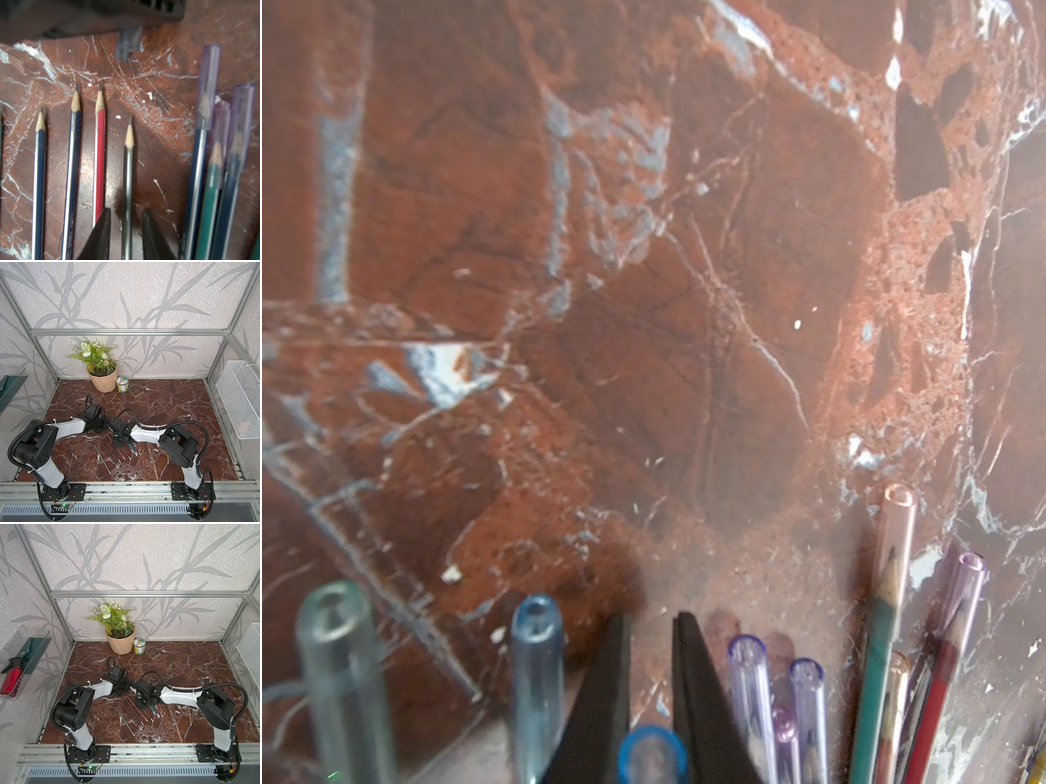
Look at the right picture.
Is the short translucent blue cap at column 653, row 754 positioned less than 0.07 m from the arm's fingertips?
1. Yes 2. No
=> 1
